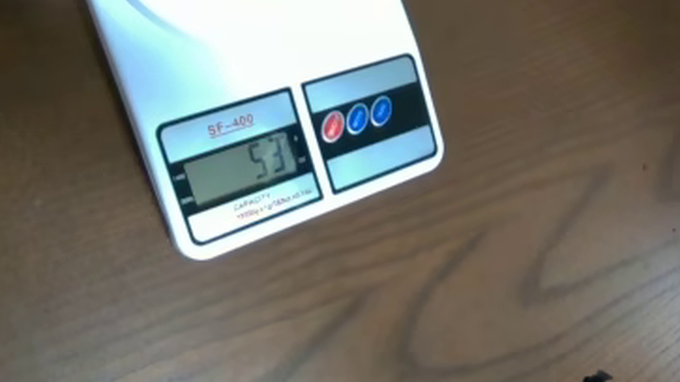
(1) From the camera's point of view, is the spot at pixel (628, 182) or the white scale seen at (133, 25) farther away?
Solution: spot at pixel (628, 182)
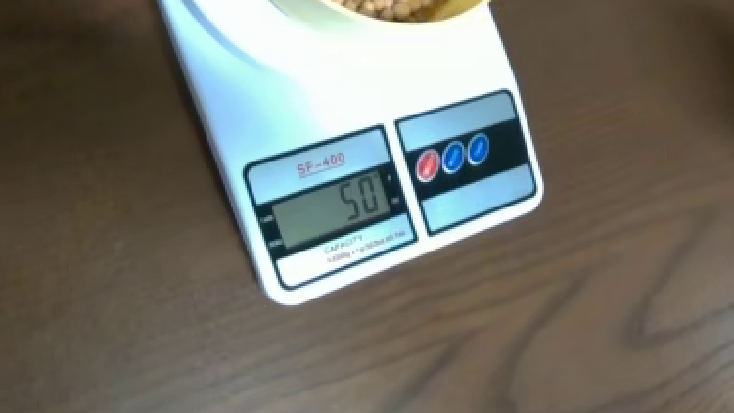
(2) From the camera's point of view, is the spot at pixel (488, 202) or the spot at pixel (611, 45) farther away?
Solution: spot at pixel (611, 45)
